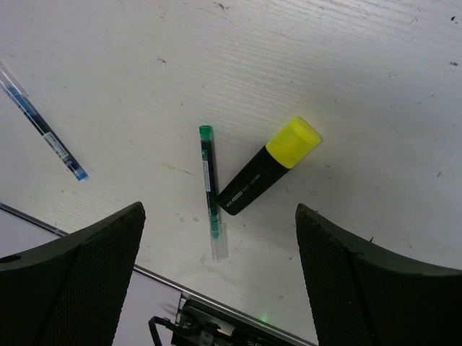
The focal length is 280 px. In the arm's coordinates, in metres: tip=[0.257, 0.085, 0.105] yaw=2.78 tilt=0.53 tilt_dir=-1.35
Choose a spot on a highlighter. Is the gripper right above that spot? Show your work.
Highlighter: at (296, 140)
Spot straight below the gripper: (256, 153)
Gap right in the picture ≈ 0.029 m
Gap up in the picture ≈ 0.016 m
Picture right, in the arm's axes = (cos(yaw), sin(yaw)) = (cos(2.78), sin(2.78)) = (-0.935, 0.354)
Picture up, in the arm's axes = (-sin(yaw), cos(yaw)) = (-0.354, -0.935)
Move = gap right * picture right + gap up * picture up = 0.029 * (-0.935, 0.354) + 0.016 * (-0.354, -0.935) = (-0.033, -0.005) m
Goal = tip + move = (0.257, 0.085) + (-0.033, -0.005) = (0.224, 0.080) m
Length of the move = sqrt((-0.033)^2 + (-0.005)^2) = 0.033 m
Lined up (within 0.02 m)? 0.033 >= 0.02, so no
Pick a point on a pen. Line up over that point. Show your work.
Pen: at (206, 130)
Spot straight below the gripper: (256, 153)
Gap right in the picture ≈ -0.045 m
Gap up in the picture ≈ 0.014 m
Picture right, in the arm's axes = (cos(yaw), sin(yaw)) = (cos(2.78), sin(2.78)) = (-0.935, 0.354)
Picture up, in the arm's axes = (-sin(yaw), cos(yaw)) = (-0.354, -0.935)
Move = gap right * picture right + gap up * picture up = -0.045 * (-0.935, 0.354) + 0.014 * (-0.354, -0.935) = (0.037, -0.029) m
Goal = tip + move = (0.257, 0.085) + (0.037, -0.029) = (0.294, 0.056) m
Length of the move = sqrt(0.037^2 + (-0.029)^2) = 0.047 m
Already lined up (within 0.02 m)? 0.047 >= 0.02, so no
